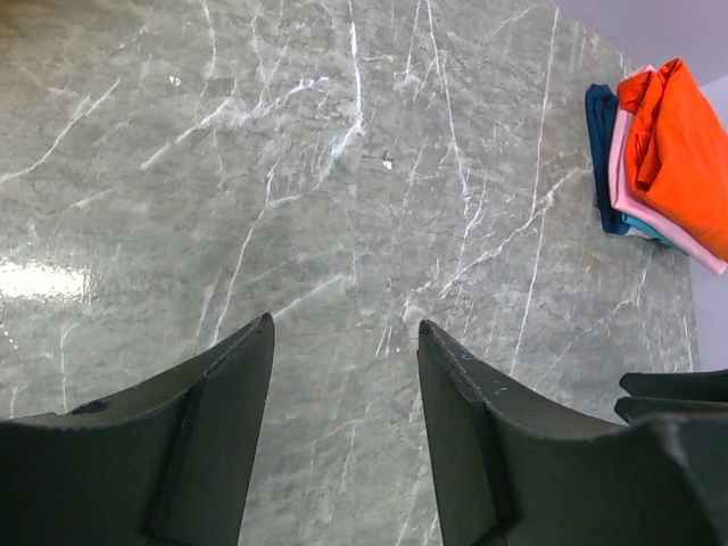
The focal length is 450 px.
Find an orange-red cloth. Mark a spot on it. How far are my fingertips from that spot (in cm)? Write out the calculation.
Where the fingertips would meet: at (344, 329), depth ≈ 14.9 cm
Orange-red cloth: at (676, 150), depth ≈ 50.2 cm
Ahead = object depth − fingertip depth = 50.2 − 14.9 = 35.3 cm
Right of the fingertips ≈ 36.4 cm
Down from the fingertips ≈ -16.0 cm
Distance = √(ahead² + right² + down²) = √(35.3² + 36.4² + (-16.0)²) = 53.2 cm
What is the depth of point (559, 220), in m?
0.52
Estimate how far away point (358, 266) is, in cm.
35.8
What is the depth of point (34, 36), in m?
0.26
